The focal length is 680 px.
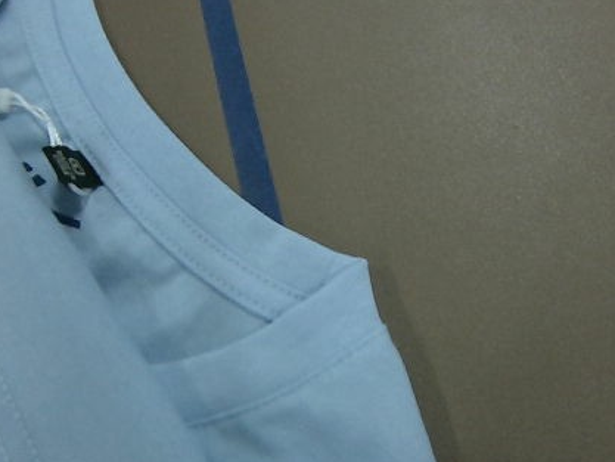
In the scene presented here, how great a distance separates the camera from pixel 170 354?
0.191 m

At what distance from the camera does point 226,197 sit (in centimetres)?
20.6

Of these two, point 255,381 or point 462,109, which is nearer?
point 255,381

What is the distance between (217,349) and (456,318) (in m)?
0.065

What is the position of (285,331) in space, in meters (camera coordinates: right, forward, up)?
(-0.006, 0.185, -0.027)

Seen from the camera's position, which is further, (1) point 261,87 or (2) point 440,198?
(1) point 261,87

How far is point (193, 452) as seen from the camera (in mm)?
175

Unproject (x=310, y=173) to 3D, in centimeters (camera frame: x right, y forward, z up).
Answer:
(0.1, 20.5, 1.7)

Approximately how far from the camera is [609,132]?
192 mm

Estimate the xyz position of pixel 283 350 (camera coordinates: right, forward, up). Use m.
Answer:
(-0.006, 0.184, -0.031)

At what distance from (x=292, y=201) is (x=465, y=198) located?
0.166ft

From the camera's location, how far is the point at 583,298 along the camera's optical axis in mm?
175

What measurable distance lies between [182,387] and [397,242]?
6.9 centimetres

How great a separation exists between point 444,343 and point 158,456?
0.249 feet

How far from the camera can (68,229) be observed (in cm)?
21.1

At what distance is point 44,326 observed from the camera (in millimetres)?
184

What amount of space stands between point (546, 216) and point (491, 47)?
60mm

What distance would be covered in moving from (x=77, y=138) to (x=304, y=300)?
0.094 metres

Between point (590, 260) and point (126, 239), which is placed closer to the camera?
point (590, 260)

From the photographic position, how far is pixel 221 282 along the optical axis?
0.195 m

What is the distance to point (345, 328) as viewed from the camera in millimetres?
182
